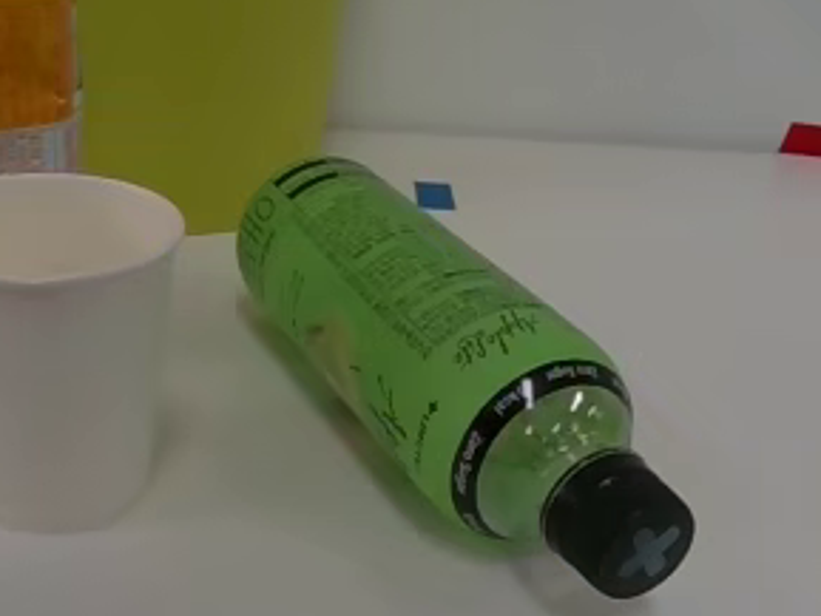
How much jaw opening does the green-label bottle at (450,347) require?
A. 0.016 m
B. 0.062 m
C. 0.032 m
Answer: B
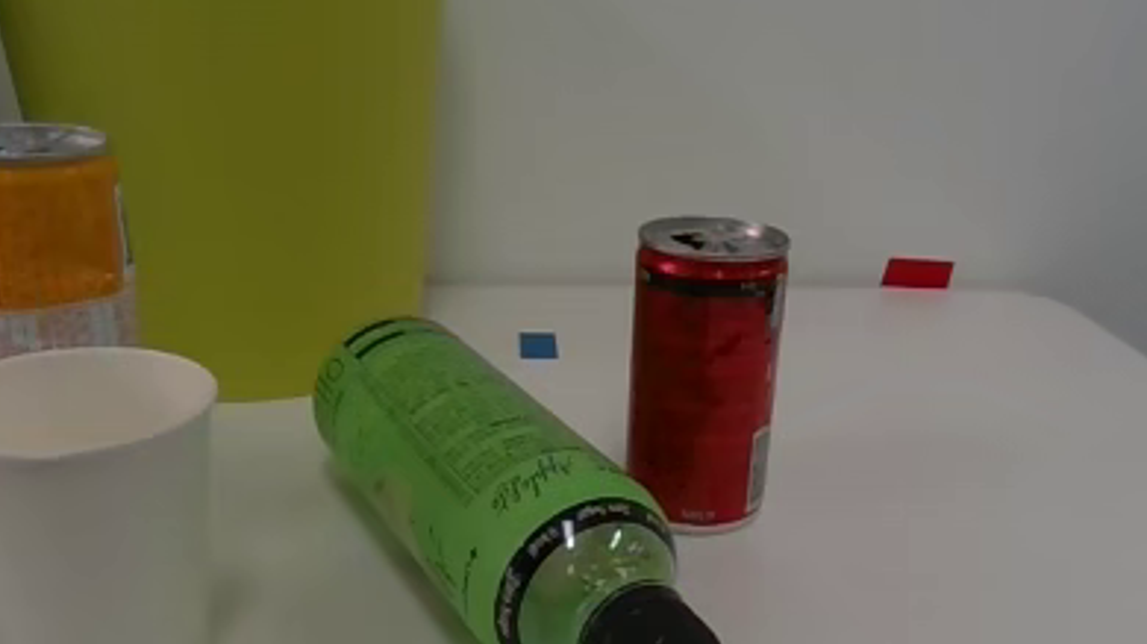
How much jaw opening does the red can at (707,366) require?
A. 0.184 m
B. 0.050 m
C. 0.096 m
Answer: B
